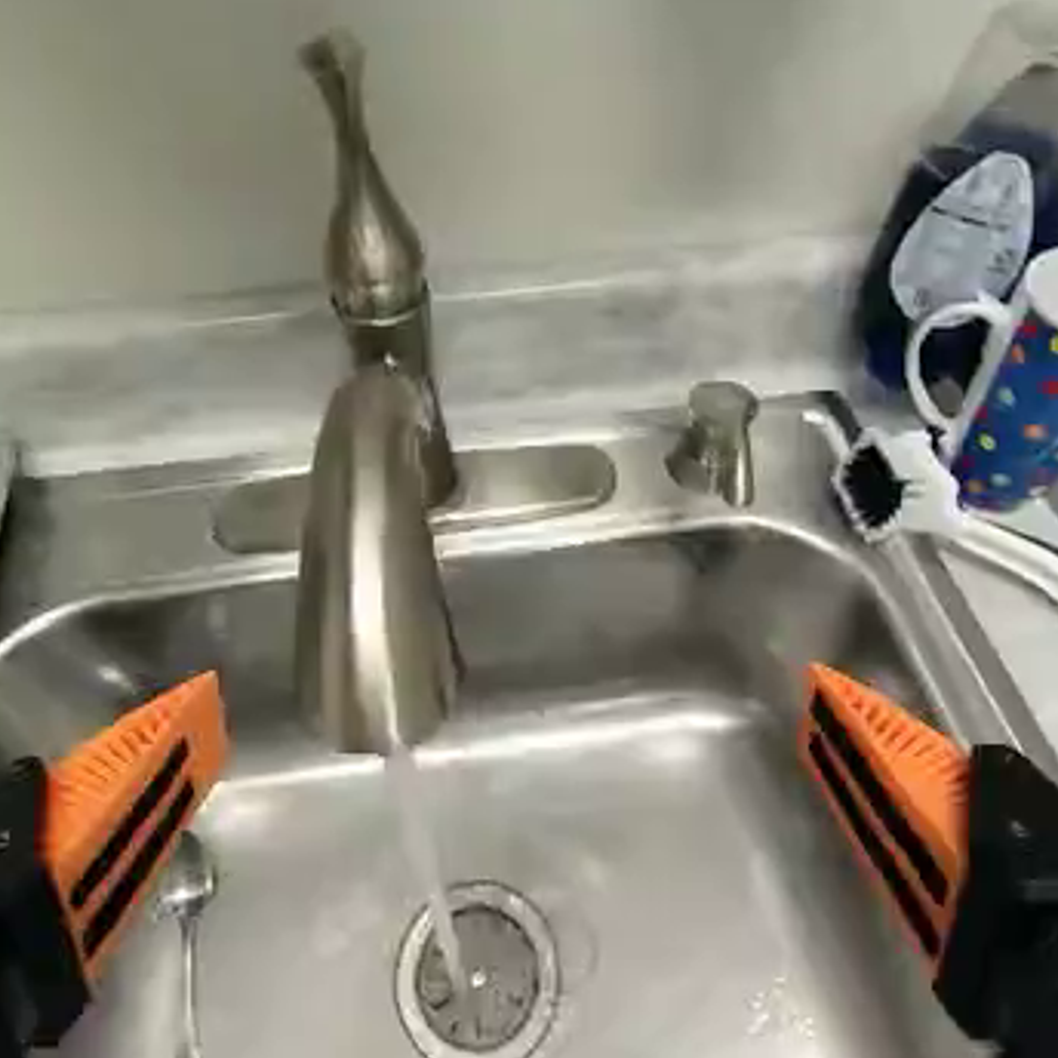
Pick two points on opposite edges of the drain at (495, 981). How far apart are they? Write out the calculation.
Actual span ~ 11.1 cm
Endpoints: (398, 981), (558, 981)
Apparent span = 558 - 398 = 160 px
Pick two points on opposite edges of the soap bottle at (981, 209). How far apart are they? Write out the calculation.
Actual span ~ 8.7 cm
Endpoints: (907, 173), (1050, 244)
Apparent span = sqrt((1050 - 907)**2 + (244 - 173)**2) = 160 px
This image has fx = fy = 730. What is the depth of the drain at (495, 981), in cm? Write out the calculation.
Distance = focal length * actual span / apparent span = 730 * 11.1 / 160 = 50.6 cm
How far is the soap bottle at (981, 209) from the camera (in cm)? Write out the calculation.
Distance = focal length * actual span / apparent span = 730 * 8.7 / 160 = 39.7 cm
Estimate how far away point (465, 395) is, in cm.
51.8
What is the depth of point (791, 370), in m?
0.536
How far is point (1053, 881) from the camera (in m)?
0.107
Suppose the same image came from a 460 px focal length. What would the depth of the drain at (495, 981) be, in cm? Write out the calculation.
Distance = focal length * actual span / apparent span = 460 * 11.1 / 160 = 31.9 cm
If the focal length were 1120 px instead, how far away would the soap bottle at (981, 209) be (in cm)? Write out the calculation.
Distance = focal length * actual span / apparent span = 1120 * 8.7 / 160 = 60.9 cm
